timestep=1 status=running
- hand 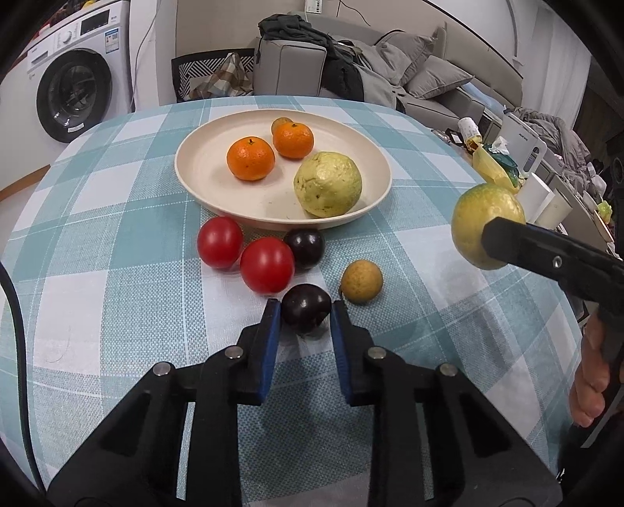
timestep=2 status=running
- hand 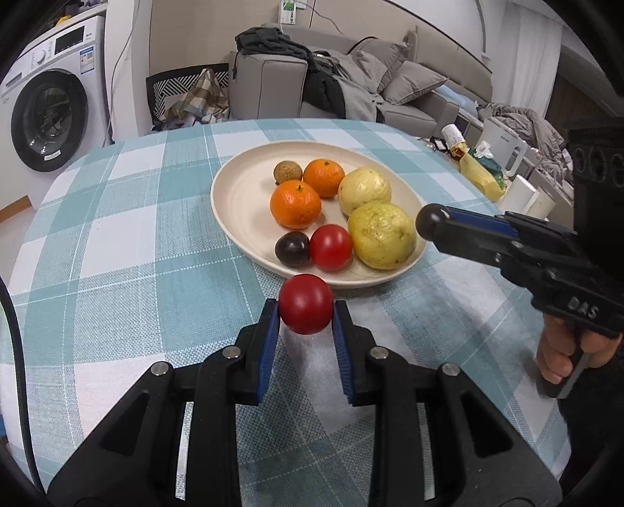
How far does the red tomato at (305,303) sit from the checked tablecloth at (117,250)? approximately 0.163 m
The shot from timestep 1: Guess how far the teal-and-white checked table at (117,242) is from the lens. approximately 0.142 m
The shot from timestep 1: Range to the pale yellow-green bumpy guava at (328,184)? approximately 0.145 m
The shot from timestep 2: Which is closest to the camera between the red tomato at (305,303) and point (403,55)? the red tomato at (305,303)
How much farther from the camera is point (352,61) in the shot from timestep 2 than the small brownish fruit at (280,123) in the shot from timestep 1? 0.732 m
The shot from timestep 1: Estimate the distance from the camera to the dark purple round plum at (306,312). approximately 0.114 m
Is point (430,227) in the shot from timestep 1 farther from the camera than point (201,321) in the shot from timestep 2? yes
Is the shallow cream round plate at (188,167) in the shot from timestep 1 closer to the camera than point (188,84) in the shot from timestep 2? yes
